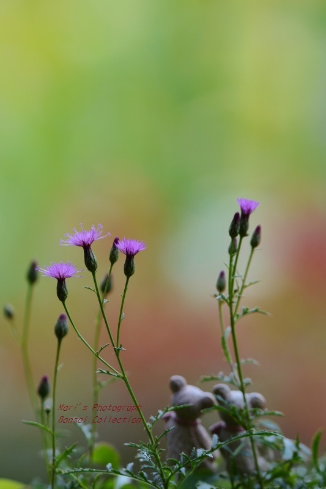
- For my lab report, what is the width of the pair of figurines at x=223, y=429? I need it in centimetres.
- 4.7 centimetres
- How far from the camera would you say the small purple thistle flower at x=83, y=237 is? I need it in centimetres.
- 34.4 centimetres
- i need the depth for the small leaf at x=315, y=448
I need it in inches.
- 16.8 inches
